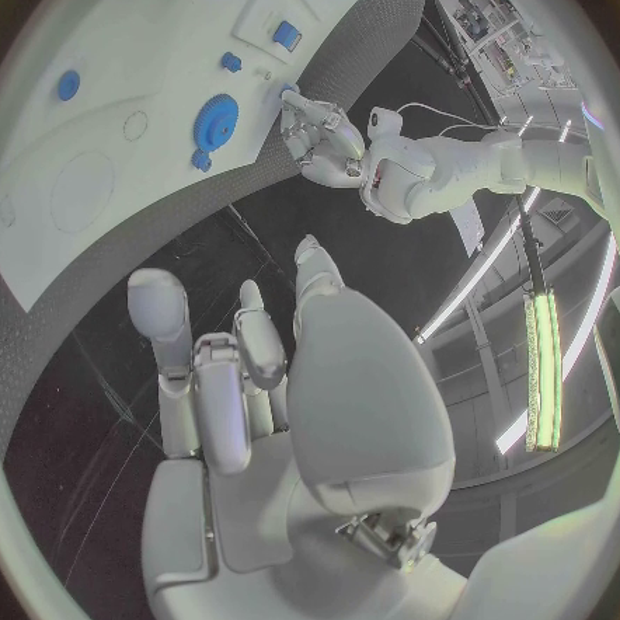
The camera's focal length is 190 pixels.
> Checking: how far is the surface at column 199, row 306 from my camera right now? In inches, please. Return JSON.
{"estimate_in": 27.2}
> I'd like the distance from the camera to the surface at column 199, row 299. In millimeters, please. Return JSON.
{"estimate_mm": 696}
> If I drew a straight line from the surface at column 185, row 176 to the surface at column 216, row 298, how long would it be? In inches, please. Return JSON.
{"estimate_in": 24.3}
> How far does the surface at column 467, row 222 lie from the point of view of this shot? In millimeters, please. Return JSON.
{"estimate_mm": 886}
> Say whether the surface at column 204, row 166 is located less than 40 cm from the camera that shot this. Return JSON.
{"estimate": true}
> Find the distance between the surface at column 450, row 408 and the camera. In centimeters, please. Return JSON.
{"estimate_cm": 225.0}
